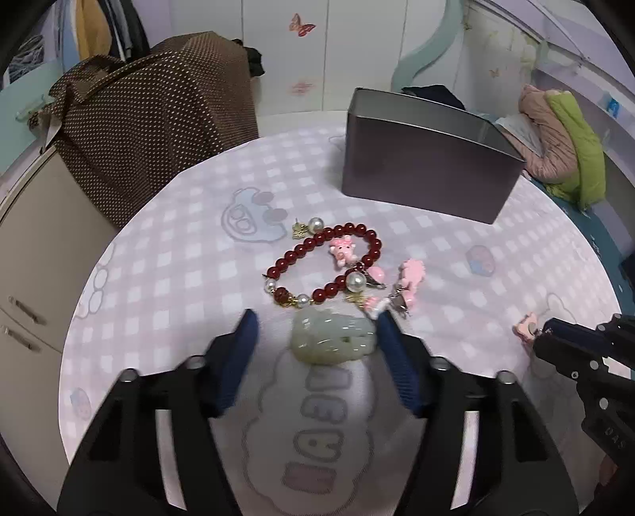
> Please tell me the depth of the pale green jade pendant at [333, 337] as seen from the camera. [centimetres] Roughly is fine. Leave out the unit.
11
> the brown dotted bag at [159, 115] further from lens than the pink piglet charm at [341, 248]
yes
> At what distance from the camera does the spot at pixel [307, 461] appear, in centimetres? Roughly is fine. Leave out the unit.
8
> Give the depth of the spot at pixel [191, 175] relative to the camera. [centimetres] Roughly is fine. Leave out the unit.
21
